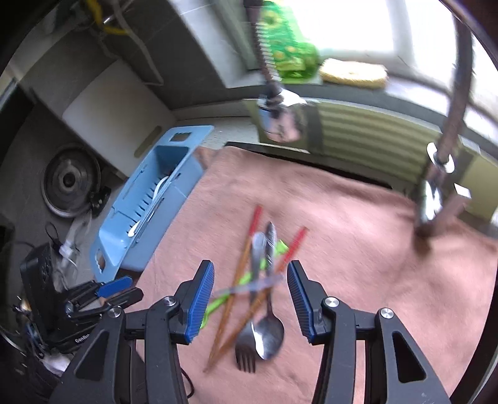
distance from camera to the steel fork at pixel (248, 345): 17.3 centimetres
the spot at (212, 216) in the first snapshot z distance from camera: 29.4 centimetres
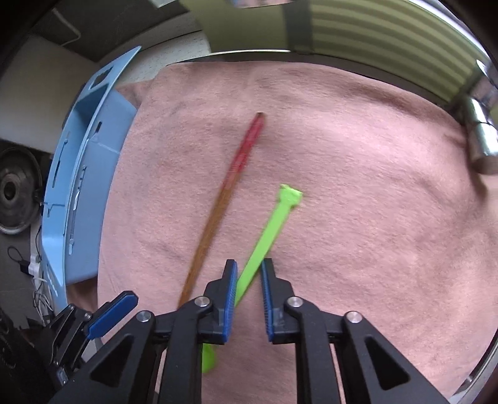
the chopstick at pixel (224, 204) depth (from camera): 13.2 centimetres
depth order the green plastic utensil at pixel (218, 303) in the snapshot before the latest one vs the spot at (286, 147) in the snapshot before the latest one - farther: The spot at (286, 147) in the snapshot before the latest one
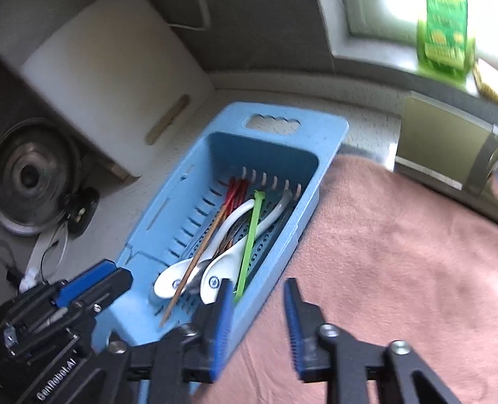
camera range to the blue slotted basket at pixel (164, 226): 29.7 centimetres
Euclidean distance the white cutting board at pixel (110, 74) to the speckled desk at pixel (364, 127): 44.4 centimetres
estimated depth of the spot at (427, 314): 15.2 centimetres
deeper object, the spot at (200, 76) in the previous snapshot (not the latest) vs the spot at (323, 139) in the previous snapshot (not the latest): The spot at (200, 76) in the previous snapshot (not the latest)
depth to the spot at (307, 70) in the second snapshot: 12.1 centimetres
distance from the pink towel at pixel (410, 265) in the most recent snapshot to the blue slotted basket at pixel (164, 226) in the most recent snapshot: 29.0 centimetres
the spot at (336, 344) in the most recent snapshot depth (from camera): 6.3 centimetres
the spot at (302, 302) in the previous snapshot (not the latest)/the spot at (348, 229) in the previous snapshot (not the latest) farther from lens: The spot at (348, 229) in the previous snapshot (not the latest)
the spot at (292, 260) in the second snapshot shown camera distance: 11.7 centimetres
